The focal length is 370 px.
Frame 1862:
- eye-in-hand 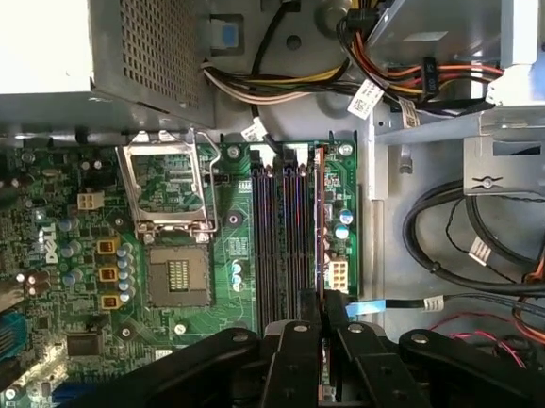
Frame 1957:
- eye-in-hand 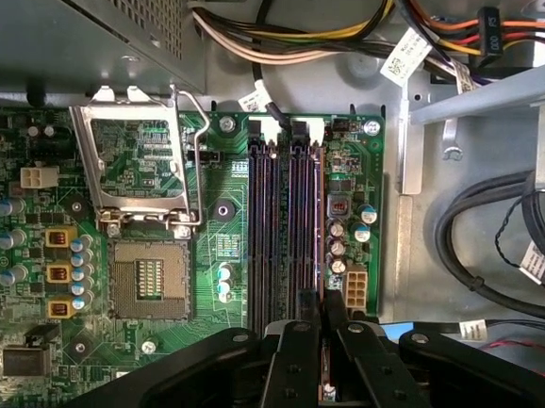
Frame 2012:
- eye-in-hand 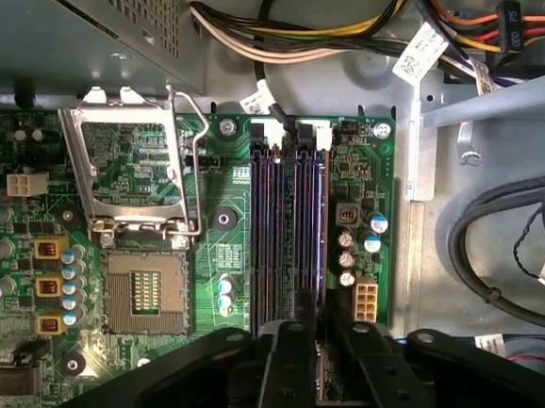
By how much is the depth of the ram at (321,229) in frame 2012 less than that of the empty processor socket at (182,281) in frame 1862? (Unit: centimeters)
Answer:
8.7
